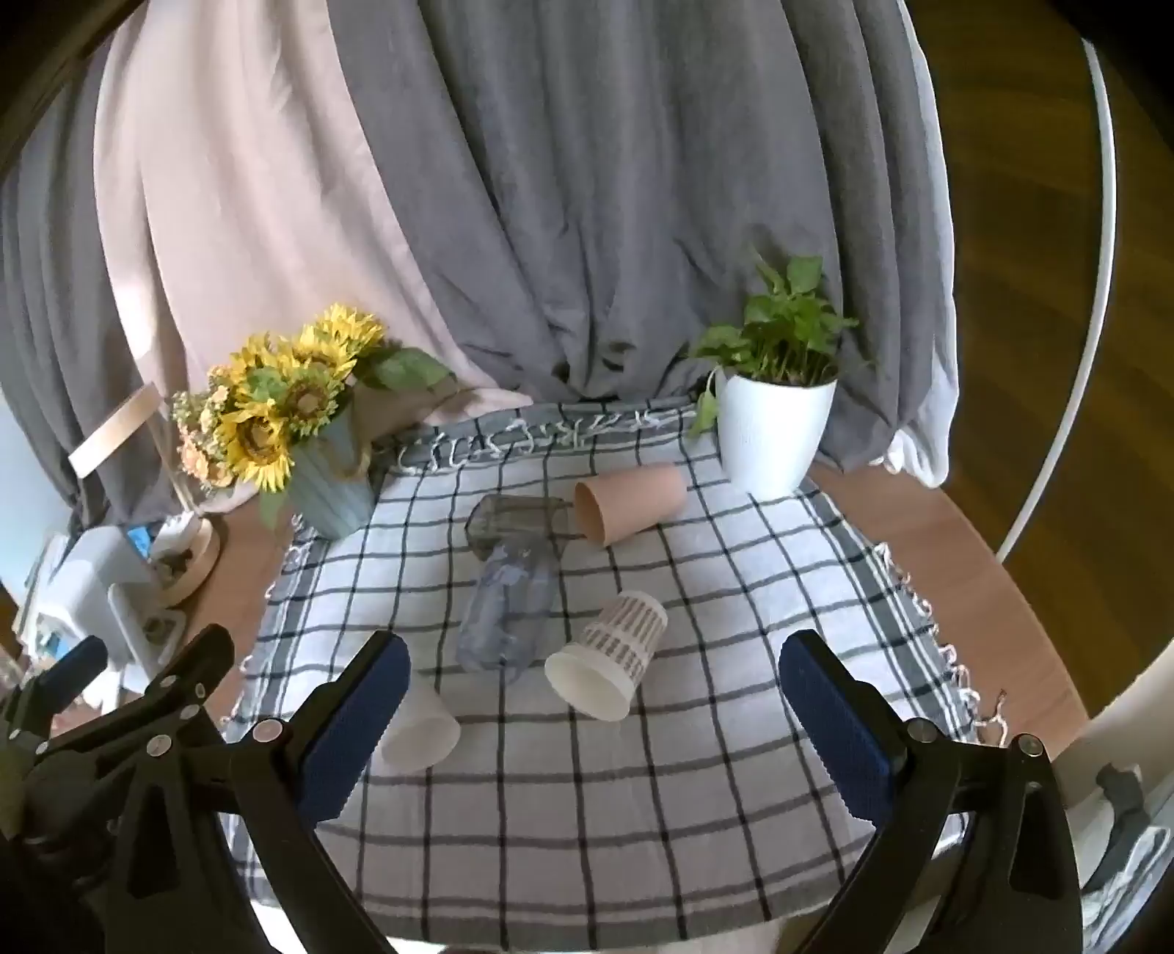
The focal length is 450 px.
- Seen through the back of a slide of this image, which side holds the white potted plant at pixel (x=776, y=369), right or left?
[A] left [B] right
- [A] left
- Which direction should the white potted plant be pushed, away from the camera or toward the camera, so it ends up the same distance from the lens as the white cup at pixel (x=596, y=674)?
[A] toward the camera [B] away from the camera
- [A] toward the camera
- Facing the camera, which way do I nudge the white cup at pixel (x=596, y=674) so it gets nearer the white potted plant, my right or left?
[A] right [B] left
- [B] left
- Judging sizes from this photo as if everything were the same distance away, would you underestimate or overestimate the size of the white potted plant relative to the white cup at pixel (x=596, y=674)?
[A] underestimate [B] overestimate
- [A] underestimate
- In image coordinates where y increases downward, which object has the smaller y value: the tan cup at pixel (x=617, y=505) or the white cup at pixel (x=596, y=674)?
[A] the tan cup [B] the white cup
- [A] the tan cup
